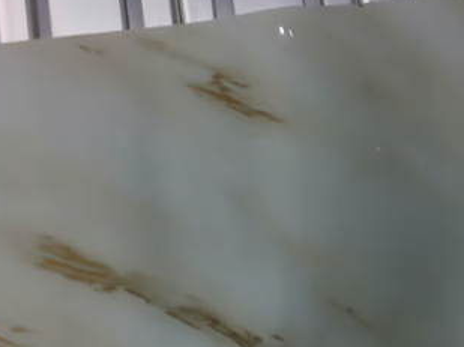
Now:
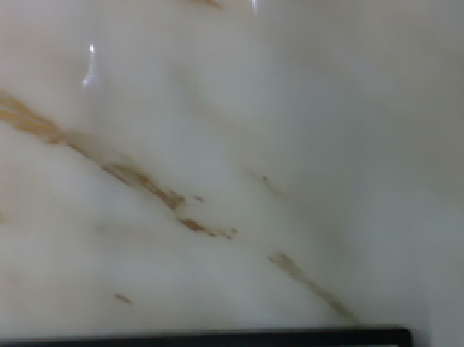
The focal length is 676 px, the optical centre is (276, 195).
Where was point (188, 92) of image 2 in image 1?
[253, 218]
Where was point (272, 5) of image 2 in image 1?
[337, 114]
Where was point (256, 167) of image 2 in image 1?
[336, 295]
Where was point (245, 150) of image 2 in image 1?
[323, 278]
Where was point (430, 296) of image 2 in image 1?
out of view
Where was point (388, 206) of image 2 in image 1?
out of view
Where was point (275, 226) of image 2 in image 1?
out of view
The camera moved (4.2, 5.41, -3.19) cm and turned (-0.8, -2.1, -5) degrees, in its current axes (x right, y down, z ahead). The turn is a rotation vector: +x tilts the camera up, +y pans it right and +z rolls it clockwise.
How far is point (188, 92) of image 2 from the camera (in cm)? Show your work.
Match in image 1: (253, 218)
Lens distortion: small
Without the rotation = (253, 218) rotated by (0.8, 2.1, 5) degrees = (276, 208)
Disparity in y = 208 − 92 = 116 px
Pixels from centre = 208 − 195 = 13 px
Depth = (focal length × move down − pixels from centre × move ahead) ÷ disparity = (676 × 5.41 − 13 × (-3.19)) ÷ 116 = (3657.16 − (-41.47)) ÷ 116 = 3698.63 ÷ 116 = 31.9 cm
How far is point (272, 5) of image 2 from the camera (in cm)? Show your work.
Match in image 1: (337, 114)
Lens distortion: small
Without the rotation = (337, 114) rotated by (0.8, 2.1, 5) degrees = (369, 111)
Disparity in y = 111 − 5 = 106 px
Pixels from centre = 111 − 195 = -84 px
Depth = (focal length × move down − pixels from centre × move ahead) ÷ disparity = (676 × 5.41 − (-84) × (-3.19)) ÷ 106 = (3657.16 − 267.96) ÷ 106 = 3389.2 ÷ 106 = 32.0 cm
